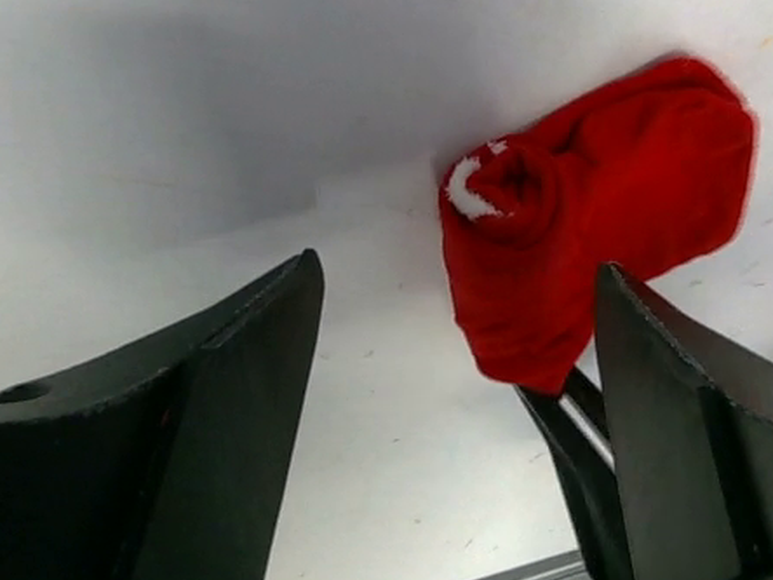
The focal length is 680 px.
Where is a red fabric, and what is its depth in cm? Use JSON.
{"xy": [631, 178], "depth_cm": 19.4}
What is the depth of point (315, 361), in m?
0.200
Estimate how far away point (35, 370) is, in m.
0.157
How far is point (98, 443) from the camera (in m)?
0.065
